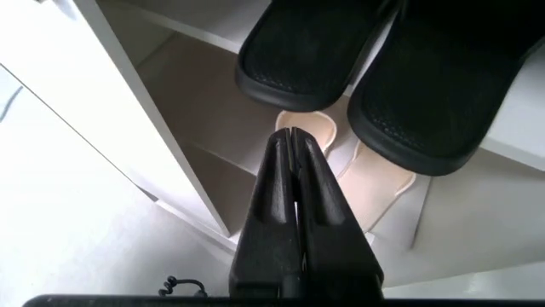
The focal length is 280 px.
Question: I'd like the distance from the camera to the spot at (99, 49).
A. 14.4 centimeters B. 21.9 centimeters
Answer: B.

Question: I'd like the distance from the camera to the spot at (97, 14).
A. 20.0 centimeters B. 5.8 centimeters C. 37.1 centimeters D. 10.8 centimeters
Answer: A.

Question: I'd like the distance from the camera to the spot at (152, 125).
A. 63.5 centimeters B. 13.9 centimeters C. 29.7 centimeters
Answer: C.

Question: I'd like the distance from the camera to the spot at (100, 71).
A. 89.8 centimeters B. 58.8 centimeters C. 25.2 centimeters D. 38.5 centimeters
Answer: C.

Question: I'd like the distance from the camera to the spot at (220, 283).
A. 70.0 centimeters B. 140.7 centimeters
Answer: A.

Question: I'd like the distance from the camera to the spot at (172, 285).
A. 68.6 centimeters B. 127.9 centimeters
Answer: A.

